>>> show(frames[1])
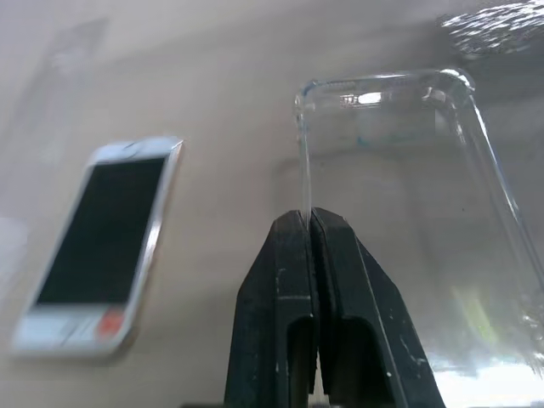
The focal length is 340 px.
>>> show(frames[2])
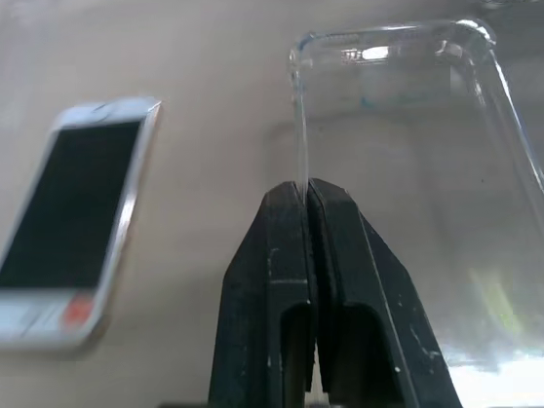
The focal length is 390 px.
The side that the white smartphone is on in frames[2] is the left.
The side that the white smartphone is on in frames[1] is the left.
